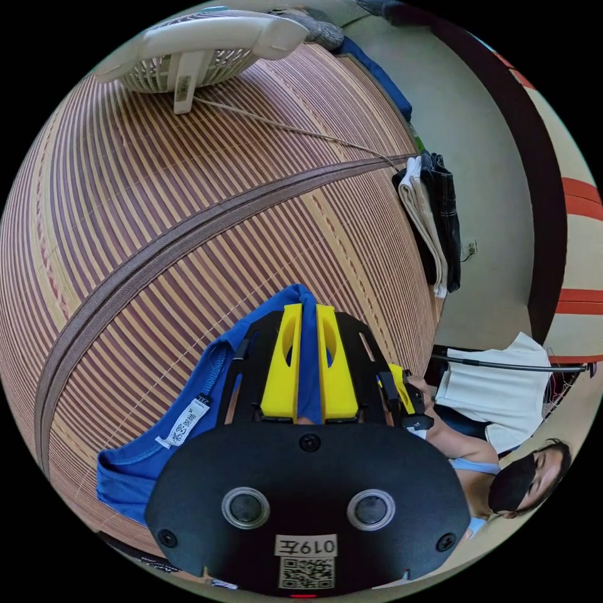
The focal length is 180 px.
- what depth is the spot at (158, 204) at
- The spot at (158, 204) sits about 179 millimetres away.
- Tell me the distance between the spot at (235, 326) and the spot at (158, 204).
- Looks like 220 millimetres.
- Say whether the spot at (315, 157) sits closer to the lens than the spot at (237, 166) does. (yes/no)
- no
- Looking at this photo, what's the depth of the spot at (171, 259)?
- Somewhere near 197 millimetres.
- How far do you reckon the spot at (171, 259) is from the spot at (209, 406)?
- Close to 214 millimetres.
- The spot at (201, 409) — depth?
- Close to 207 millimetres.
